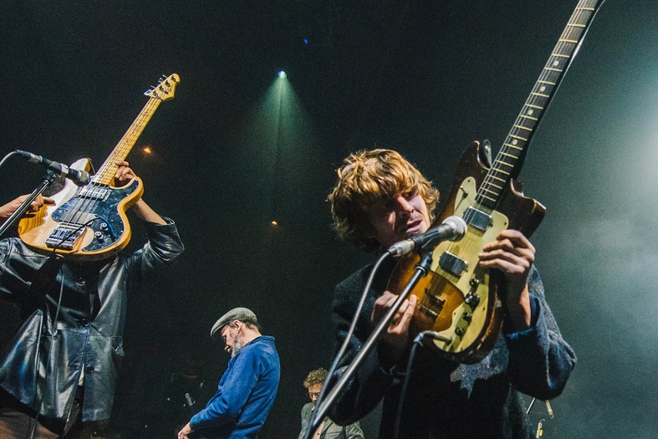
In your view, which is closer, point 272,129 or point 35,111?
point 35,111

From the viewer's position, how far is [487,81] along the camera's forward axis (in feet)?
33.5

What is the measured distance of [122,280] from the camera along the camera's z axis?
2.86 m

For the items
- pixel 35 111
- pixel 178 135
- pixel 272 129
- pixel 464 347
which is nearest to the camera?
pixel 464 347

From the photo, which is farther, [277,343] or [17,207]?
[277,343]

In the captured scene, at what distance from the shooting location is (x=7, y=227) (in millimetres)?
2198

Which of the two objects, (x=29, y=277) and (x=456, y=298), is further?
(x=29, y=277)

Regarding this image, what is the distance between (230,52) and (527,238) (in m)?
7.96

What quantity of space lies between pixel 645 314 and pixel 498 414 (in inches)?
441

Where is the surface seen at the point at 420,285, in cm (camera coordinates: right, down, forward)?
(25, 18, 150)

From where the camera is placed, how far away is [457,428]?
4.84 ft

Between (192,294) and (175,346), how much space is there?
3.09 ft

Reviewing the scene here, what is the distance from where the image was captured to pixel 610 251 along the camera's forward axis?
1109 centimetres

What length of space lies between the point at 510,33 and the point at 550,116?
1859 millimetres

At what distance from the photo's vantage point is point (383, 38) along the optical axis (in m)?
9.68

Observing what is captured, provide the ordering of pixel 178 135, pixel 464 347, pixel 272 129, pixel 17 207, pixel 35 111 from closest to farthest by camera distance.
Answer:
pixel 464 347
pixel 17 207
pixel 35 111
pixel 178 135
pixel 272 129

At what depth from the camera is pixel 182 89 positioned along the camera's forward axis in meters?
8.18

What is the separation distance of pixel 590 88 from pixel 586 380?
5.76 meters

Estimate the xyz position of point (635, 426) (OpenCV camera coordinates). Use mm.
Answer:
(6115, 4120, 10759)

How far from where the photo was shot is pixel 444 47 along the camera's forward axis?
388 inches

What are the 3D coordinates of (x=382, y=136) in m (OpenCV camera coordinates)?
(1.09, -1.61, 11.36)

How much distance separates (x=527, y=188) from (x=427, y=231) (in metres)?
10.4

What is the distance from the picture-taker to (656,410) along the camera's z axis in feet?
35.1
